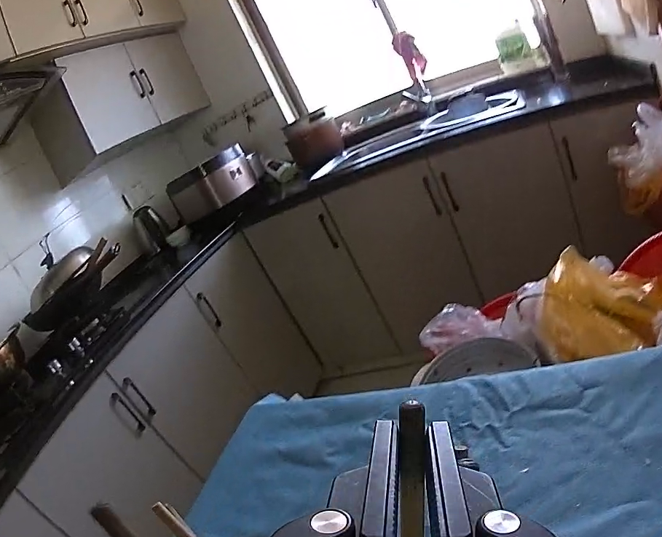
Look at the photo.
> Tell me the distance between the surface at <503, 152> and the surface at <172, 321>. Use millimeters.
Straight line: 1061 millimeters.
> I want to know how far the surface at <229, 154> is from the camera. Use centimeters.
It's roughly 160.6 centimeters from the lens.
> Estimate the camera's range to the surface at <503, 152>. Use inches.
Roughly 45.8 inches from the viewpoint.
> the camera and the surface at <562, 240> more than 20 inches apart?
Yes.
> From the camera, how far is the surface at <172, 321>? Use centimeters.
125.2 centimeters or so.
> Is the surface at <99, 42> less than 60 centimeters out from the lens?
No.
